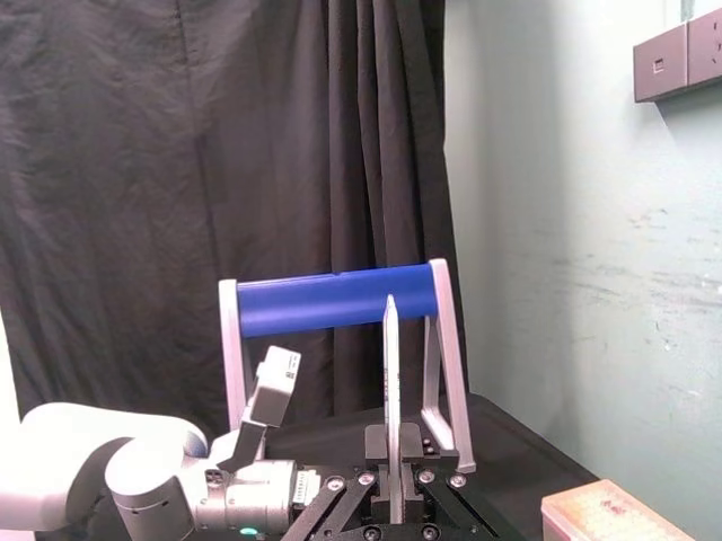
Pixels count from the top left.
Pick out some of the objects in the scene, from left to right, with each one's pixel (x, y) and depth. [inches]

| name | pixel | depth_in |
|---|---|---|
| black curtain | [153, 153] | 47.9 |
| blue and white rack | [314, 302] | 22.3 |
| orange box | [599, 511] | 16.4 |

